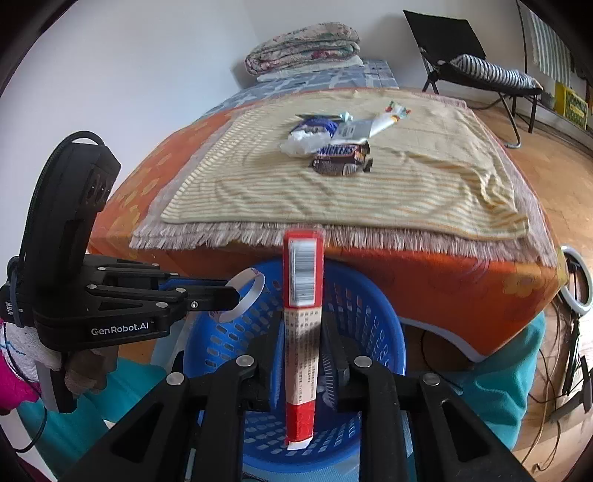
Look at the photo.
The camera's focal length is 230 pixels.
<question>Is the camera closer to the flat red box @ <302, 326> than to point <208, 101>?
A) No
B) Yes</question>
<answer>B)</answer>
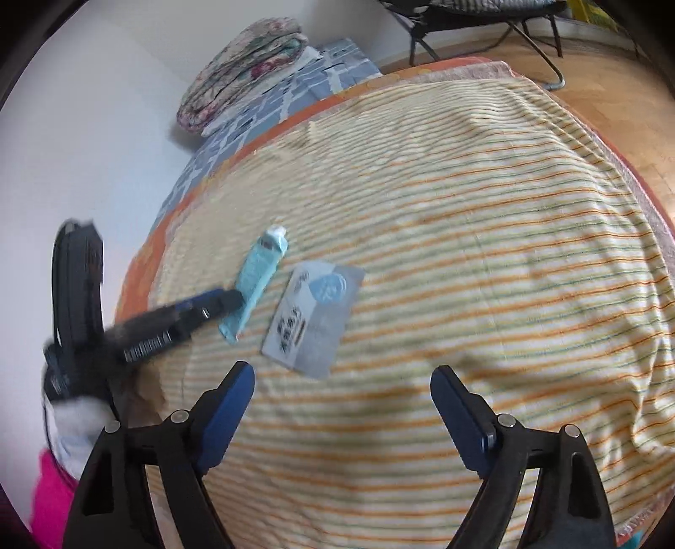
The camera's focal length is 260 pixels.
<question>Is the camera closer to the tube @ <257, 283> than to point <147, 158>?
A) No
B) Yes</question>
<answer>B)</answer>
